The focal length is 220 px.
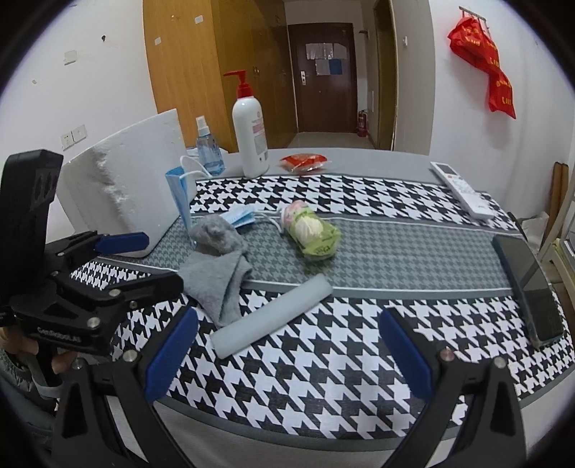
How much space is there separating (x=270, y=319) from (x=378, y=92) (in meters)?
2.930

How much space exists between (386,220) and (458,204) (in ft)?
0.507

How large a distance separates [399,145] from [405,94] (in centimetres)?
47.2

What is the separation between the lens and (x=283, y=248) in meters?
0.236

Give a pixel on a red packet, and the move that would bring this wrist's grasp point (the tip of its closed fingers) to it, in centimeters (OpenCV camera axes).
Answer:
(304, 161), offset (2.7, -18.0, 22.9)

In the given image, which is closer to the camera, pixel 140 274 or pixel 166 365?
pixel 166 365

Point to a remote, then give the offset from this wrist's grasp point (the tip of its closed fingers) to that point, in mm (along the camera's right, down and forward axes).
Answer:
(462, 189), offset (283, -127, 137)

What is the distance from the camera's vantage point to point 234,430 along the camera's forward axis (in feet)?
0.346

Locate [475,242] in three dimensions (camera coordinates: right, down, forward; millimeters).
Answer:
(241, -3, 207)

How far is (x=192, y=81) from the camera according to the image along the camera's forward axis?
1.061 m

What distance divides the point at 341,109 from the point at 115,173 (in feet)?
12.424

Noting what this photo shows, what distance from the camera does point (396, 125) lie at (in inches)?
62.61

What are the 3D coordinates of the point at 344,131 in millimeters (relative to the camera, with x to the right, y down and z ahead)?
(974, -1946, 3349)

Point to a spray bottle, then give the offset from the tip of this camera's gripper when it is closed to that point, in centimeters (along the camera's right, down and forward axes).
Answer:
(207, 148), offset (-16.1, -22.9, 25.7)

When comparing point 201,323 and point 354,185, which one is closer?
point 201,323

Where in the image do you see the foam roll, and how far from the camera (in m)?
(273, 317), 0.164 m

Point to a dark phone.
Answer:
(528, 288)

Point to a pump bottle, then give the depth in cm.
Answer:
(250, 133), 32.9 cm

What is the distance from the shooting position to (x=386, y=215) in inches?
10.36

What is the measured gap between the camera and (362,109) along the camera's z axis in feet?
9.822

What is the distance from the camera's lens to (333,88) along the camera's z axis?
2.868m

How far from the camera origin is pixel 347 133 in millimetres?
3328
